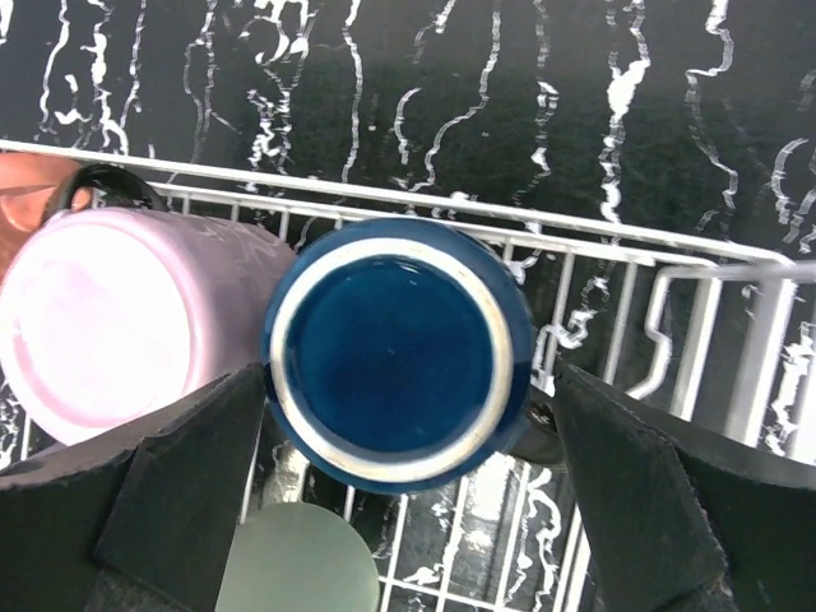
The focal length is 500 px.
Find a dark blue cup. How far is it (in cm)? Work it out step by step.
Position in the image: (398, 344)
Edges: (377, 219), (422, 488)
Size in pixels = √((422 − 377)² + (488 − 219)²) = 273 px
Physical size ≈ 8.0 cm
Depth = focal length × physical size / size in pixels = 500 × 8.0 / 273 = 14.7 cm
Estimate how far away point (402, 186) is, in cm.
27.0
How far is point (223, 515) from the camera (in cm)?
11.6
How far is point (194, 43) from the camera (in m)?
0.285
